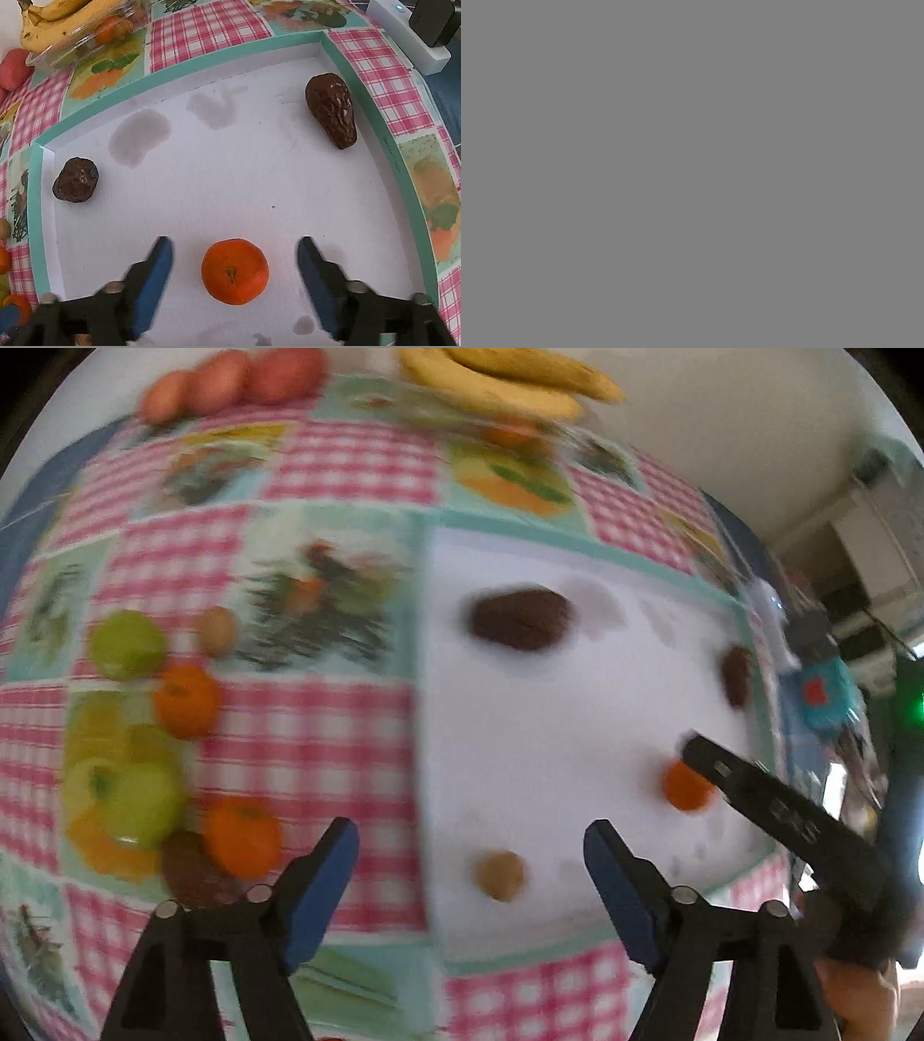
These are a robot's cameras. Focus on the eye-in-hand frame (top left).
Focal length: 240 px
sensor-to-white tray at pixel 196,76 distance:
18.5 cm
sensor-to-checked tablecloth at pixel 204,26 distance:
22.1 cm
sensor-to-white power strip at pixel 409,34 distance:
16.9 cm
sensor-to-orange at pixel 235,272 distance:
12.0 cm
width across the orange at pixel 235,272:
3.8 cm
